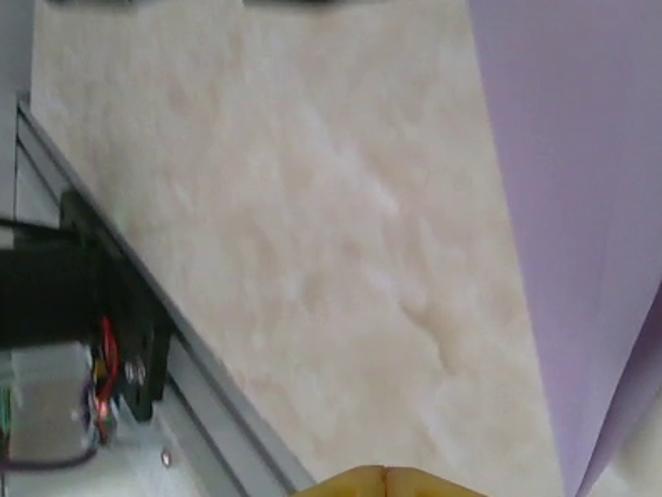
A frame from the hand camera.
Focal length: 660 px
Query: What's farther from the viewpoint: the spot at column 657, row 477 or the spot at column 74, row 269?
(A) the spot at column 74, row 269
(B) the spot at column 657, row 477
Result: (A) the spot at column 74, row 269
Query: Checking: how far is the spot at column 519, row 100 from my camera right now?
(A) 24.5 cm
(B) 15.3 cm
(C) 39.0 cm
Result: (B) 15.3 cm
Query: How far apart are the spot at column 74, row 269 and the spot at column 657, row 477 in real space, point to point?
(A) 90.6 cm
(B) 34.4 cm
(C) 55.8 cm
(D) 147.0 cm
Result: (B) 34.4 cm
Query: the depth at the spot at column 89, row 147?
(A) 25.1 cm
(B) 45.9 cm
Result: (B) 45.9 cm
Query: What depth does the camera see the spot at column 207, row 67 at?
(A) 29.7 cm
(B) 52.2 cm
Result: (A) 29.7 cm
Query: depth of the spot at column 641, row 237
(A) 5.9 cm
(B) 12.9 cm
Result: (B) 12.9 cm
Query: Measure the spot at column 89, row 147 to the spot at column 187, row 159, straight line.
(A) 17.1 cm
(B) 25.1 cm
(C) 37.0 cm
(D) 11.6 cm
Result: (A) 17.1 cm
